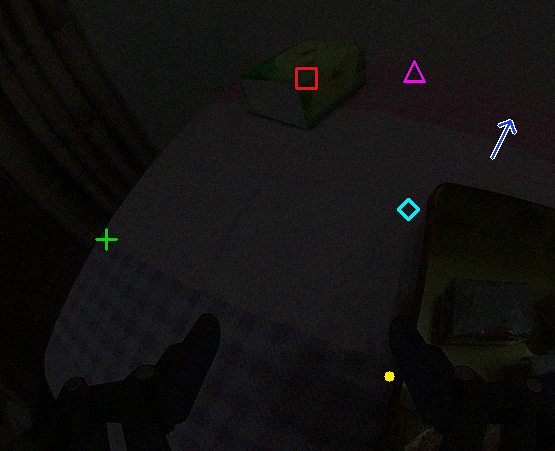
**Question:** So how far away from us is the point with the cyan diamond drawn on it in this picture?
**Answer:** 195 millimeters

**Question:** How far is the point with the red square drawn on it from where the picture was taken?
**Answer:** 239 millimeters

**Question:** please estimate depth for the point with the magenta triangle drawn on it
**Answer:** 312 millimeters

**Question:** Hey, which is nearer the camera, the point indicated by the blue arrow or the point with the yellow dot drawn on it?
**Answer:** the point with the yellow dot drawn on it

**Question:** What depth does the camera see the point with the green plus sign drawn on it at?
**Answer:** 271 millimeters

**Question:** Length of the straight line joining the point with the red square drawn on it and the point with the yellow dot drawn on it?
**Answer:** 261 millimeters

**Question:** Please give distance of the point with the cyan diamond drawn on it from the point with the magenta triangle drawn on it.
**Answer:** 260 millimeters

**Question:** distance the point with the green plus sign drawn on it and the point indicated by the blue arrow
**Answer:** 509 millimeters

